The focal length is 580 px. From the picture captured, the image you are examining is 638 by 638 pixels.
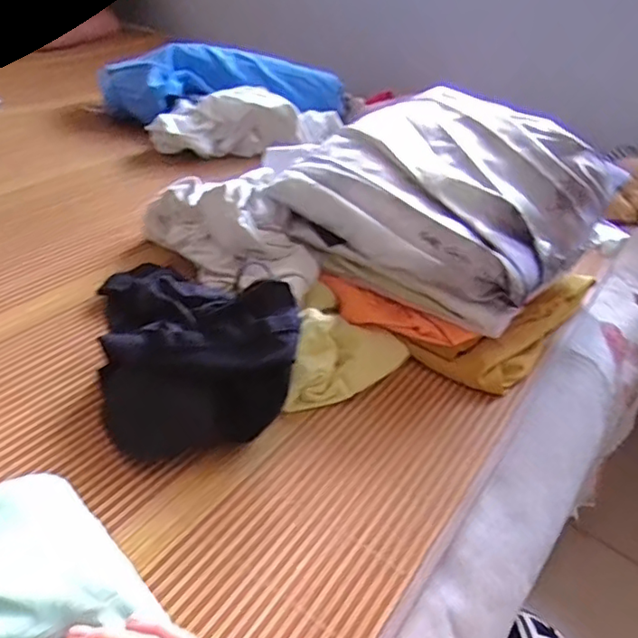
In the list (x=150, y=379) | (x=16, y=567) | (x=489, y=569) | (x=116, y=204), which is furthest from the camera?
(x=116, y=204)

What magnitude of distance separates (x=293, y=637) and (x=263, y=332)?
0.235m

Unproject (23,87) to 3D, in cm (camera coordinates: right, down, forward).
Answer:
(-65.6, -51.5, 128.3)

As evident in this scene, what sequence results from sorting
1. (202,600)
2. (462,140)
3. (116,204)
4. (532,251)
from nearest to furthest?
1. (202,600)
2. (532,251)
3. (462,140)
4. (116,204)

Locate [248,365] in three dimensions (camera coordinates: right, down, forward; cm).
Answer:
(-6.0, 4.0, 49.1)

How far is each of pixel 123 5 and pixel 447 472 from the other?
1.887 m

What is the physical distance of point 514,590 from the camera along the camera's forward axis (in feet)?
1.475

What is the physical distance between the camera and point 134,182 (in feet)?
3.002

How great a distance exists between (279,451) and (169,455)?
0.092m

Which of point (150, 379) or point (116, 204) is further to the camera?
point (116, 204)

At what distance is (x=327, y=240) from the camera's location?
2.150 feet

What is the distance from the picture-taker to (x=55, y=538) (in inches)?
14.51

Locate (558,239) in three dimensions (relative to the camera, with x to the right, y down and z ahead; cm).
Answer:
(25.3, -8.4, 60.9)

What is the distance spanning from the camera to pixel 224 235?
27.24 inches

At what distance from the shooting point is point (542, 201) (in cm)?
62.6

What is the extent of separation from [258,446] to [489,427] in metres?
0.213

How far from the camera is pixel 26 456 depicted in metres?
0.479

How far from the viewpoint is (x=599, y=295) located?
30.21 inches

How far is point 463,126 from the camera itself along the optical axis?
2.227 feet

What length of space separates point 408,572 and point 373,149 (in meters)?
0.449

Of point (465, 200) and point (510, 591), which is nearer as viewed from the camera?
point (510, 591)

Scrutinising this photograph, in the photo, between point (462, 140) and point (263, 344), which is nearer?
point (263, 344)

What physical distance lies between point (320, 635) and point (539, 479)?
24.5 cm
